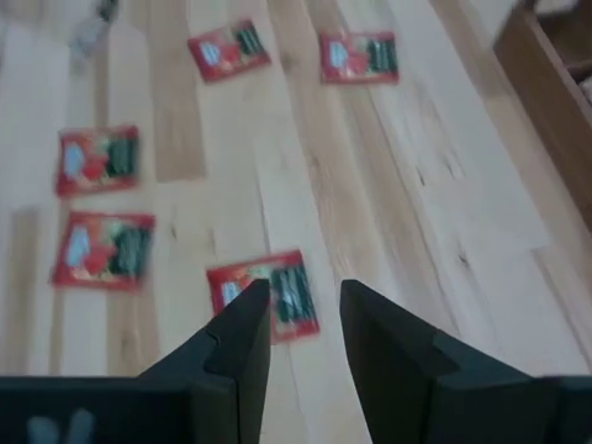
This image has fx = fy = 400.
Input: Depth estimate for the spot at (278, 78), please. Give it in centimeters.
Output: 40
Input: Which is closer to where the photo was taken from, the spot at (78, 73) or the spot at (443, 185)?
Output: spot at (443, 185)
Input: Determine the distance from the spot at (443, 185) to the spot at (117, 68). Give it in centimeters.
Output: 34
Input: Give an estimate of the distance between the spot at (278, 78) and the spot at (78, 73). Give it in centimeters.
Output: 21
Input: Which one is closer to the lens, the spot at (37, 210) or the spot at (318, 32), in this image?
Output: spot at (37, 210)
